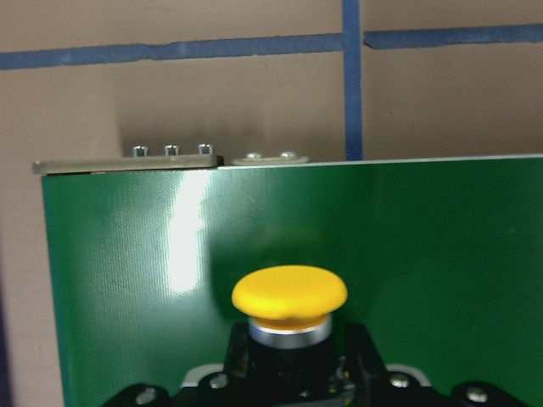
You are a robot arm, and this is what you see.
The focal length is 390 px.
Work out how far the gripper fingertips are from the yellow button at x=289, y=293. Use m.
0.031 m
